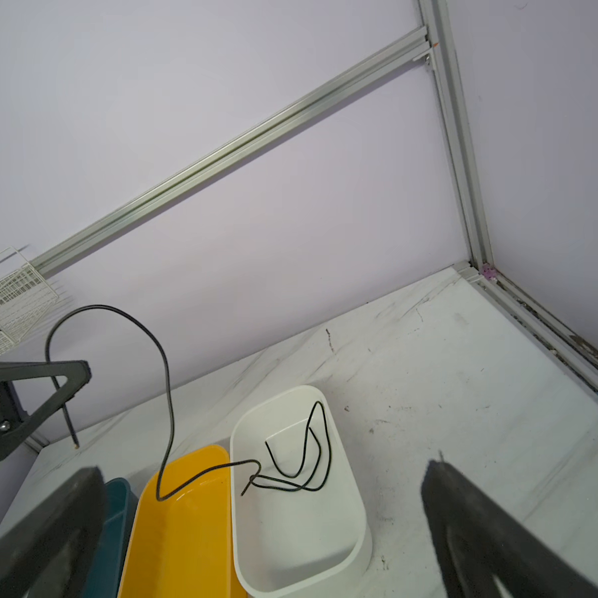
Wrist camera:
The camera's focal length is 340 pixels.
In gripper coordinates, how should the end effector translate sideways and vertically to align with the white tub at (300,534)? You'd move 5.6 cm right and 37.3 cm down.
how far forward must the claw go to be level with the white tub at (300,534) 19.1 cm.
